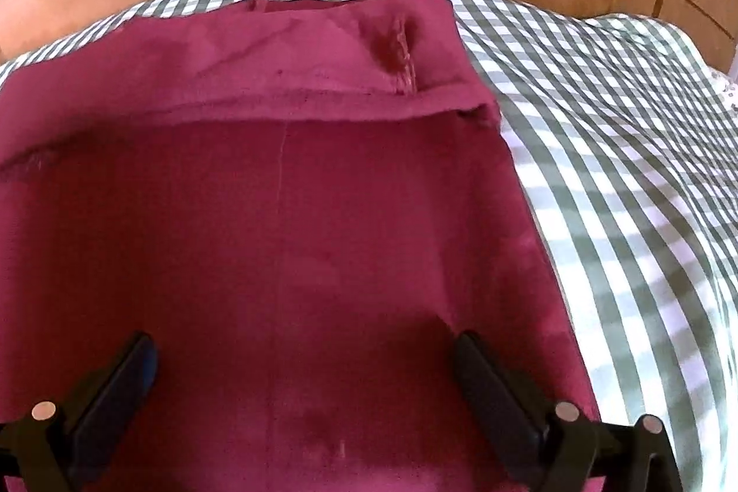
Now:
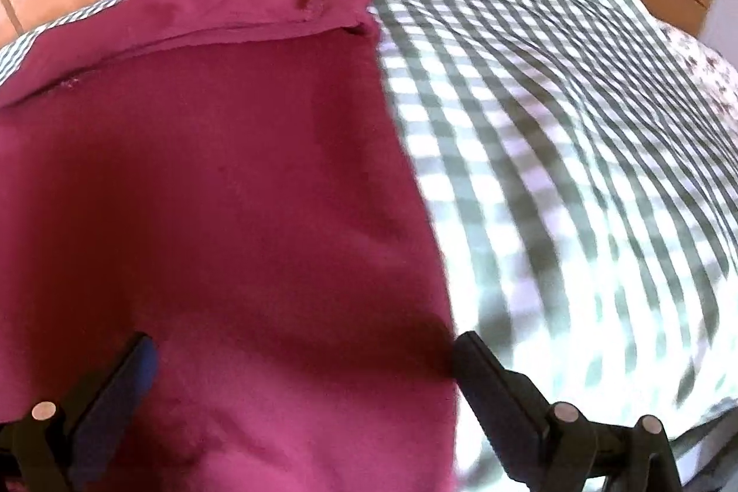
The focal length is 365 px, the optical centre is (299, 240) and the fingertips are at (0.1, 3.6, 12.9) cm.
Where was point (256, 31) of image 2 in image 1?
[322, 104]
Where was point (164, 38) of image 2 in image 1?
[176, 105]
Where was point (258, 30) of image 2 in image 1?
[323, 102]
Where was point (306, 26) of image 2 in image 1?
[403, 102]
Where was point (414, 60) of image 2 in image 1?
[549, 168]
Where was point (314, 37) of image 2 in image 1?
[416, 121]
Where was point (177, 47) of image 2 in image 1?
[197, 120]
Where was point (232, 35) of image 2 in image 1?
[283, 107]
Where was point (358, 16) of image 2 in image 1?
[476, 92]
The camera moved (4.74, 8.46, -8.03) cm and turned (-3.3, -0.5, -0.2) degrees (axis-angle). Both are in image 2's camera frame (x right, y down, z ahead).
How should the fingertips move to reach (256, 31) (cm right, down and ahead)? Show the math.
Same point in image 1: (322, 104)
Lens distortion: too large to triangulate
Estimated depth ≈ 24.6 cm
Right of the camera ≈ -3.3 cm
Down from the camera ≈ -16.1 cm
Offset = (right, down, depth) - fingertips = (-3.3, -16.1, 24.6) - (0.1, 3.6, 12.9) = (-3.4, -19.7, 11.7) cm
Would the fingertips close on that exact spot? no
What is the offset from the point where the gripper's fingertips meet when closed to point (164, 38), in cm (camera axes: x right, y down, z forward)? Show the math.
Same point in image 1: (176, 105)
Lens distortion: too large to triangulate
Estimated depth ≈ 25.5 cm
Right of the camera ≈ -11.3 cm
Down from the camera ≈ -16.8 cm
Offset = (right, down, depth) - fingertips = (-11.3, -16.8, 25.5) - (0.1, 3.6, 12.9) = (-11.4, -20.4, 12.6) cm
Would the fingertips close on that exact spot? no
